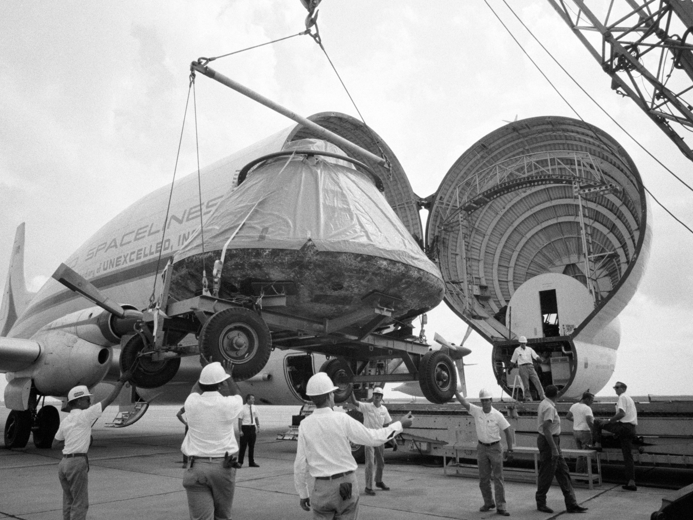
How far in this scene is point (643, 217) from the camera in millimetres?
15660

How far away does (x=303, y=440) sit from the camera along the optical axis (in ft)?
13.3

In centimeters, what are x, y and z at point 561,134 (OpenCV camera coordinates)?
(723, -425, 1887)

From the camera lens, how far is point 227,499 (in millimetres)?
4315

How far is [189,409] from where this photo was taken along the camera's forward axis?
14.7ft

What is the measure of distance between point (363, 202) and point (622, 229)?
13.6 m

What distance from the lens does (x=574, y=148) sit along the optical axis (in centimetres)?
1894

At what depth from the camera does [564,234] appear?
68.0 feet

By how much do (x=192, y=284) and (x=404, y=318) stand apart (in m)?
3.67

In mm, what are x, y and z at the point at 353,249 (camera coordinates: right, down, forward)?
(88, -147, 7438)

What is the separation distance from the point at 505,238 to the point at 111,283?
1447 cm

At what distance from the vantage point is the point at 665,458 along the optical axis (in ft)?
30.0

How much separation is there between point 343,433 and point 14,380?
1262 cm

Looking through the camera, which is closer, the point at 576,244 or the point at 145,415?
the point at 576,244

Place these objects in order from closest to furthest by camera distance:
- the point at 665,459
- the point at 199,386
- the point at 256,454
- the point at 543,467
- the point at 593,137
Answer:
1. the point at 199,386
2. the point at 543,467
3. the point at 665,459
4. the point at 256,454
5. the point at 593,137

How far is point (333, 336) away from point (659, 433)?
5490 millimetres

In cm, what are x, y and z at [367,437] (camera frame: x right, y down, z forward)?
(15, 127, 394)

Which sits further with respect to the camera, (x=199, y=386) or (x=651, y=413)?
(x=651, y=413)

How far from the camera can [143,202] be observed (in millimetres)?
19955

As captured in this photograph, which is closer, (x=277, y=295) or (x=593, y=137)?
(x=277, y=295)

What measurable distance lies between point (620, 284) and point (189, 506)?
45.6 ft

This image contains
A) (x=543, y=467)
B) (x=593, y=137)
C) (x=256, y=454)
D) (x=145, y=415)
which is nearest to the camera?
(x=543, y=467)

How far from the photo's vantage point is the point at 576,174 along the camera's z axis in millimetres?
19063
